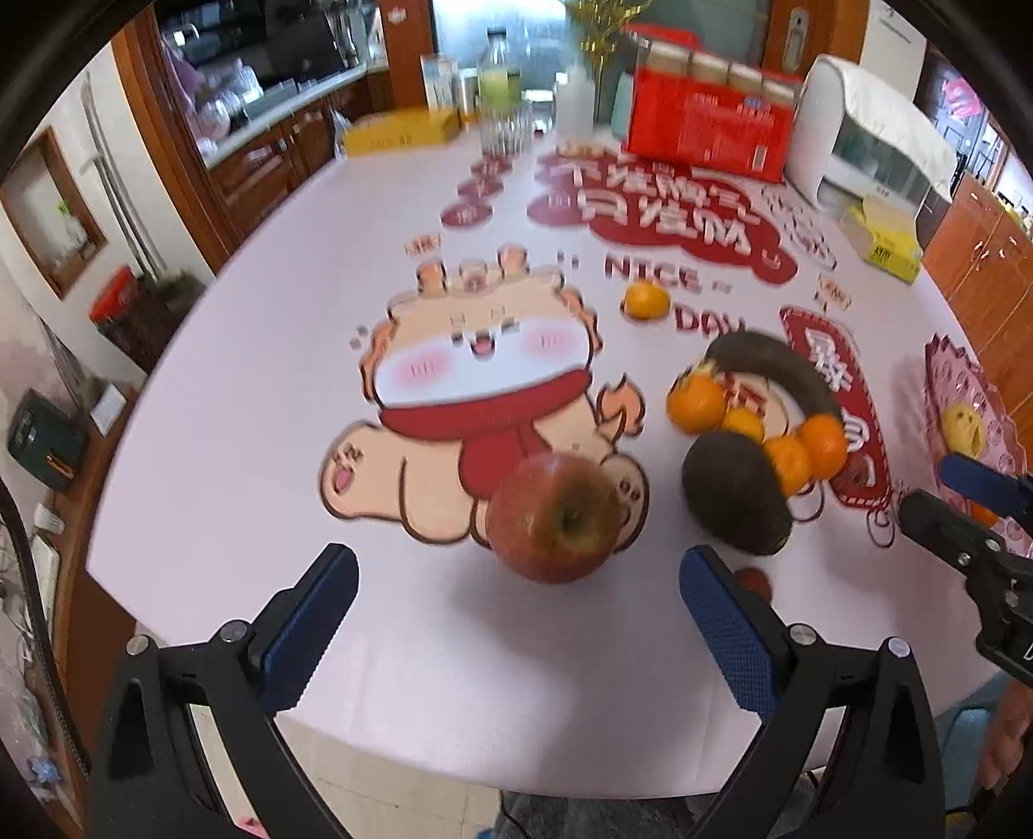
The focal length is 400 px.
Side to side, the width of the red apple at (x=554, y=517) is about 6.0 centimetres.
